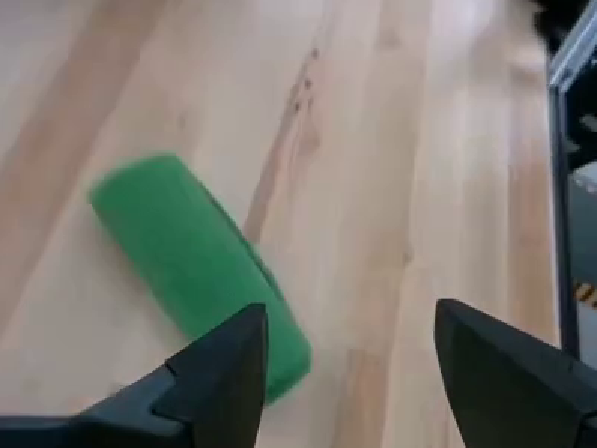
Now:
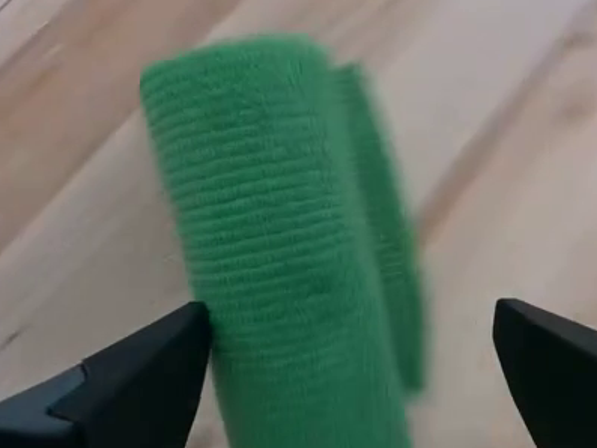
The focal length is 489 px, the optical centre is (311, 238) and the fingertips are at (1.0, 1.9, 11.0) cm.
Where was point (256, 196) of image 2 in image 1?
[171, 238]
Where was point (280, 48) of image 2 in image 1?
[158, 163]
